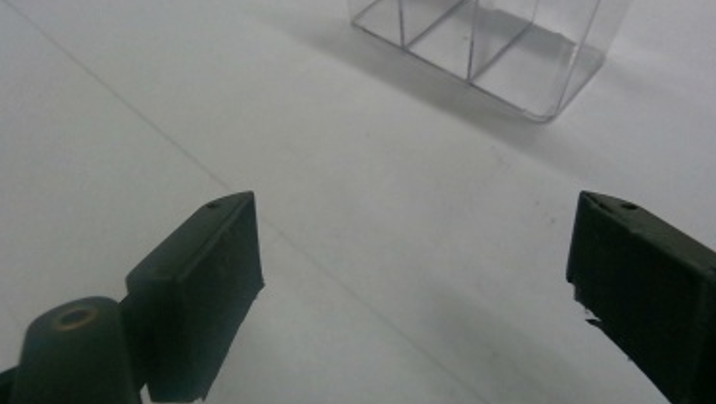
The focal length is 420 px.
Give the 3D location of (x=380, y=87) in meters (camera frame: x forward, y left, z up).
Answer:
(0.211, -0.012, 0.058)

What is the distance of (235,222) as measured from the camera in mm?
84

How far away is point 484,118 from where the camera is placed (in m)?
0.192

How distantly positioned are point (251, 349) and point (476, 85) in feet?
0.509

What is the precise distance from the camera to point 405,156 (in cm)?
18.7

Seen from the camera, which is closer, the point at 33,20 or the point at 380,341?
the point at 380,341

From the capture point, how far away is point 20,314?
17.4 cm

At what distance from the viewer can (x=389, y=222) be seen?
172mm

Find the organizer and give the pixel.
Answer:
[489,20]

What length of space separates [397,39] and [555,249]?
14.1 centimetres

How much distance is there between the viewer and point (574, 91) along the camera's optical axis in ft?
0.631

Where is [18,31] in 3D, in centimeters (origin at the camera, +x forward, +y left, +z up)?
(28.4, 22.5, 11.3)

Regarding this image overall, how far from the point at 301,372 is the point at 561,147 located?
5.51 inches

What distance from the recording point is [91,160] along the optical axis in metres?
0.213

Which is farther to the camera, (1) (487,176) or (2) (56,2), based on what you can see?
(2) (56,2)

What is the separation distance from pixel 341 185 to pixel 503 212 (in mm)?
69

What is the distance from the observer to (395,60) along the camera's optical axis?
22.0cm
